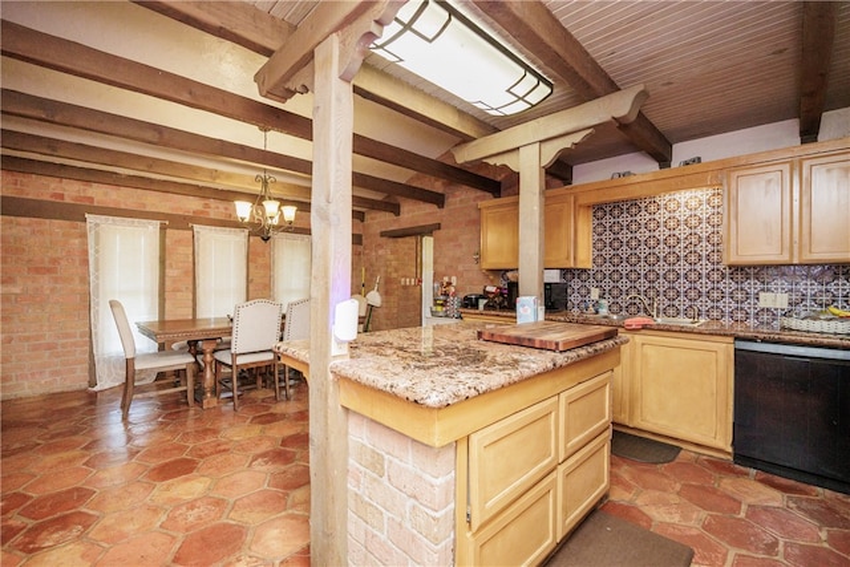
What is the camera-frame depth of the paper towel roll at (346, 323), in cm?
142.1
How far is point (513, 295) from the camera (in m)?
4.133
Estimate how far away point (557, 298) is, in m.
3.869
